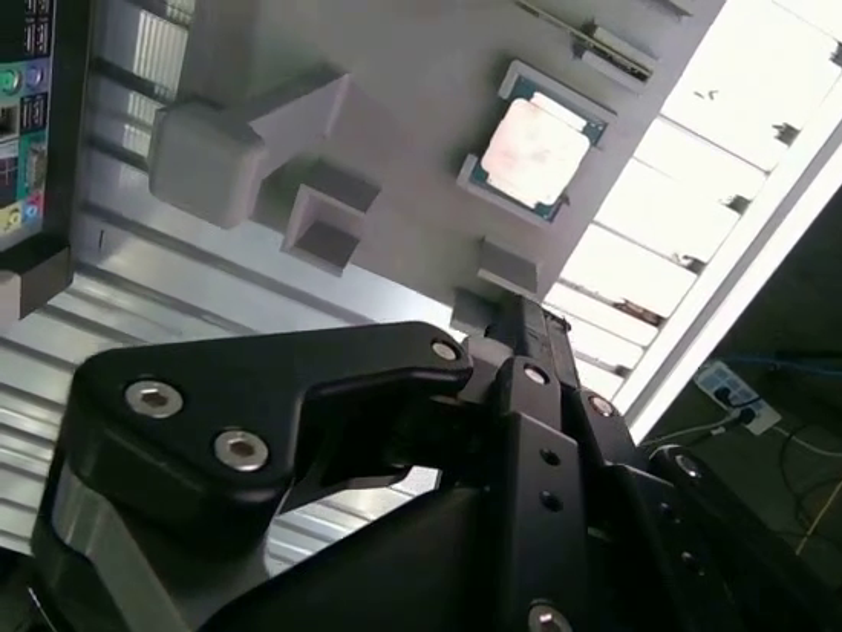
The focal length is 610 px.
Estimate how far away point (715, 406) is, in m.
1.371
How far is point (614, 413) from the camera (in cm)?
12.7
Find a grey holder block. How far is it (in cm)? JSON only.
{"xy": [325, 230], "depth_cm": 32.5}
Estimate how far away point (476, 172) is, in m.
0.303
